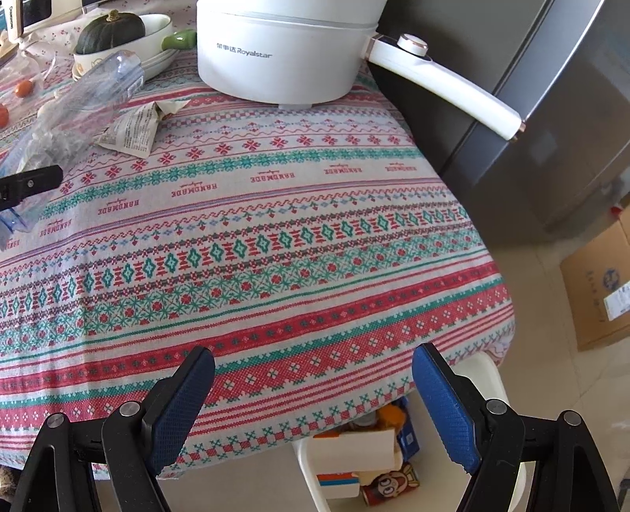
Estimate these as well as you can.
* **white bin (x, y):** (488, 377)
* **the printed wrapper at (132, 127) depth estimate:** 21.2 cm
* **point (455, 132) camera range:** 37.2 cm
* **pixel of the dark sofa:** No dark sofa visible
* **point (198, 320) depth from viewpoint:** 17.2 cm
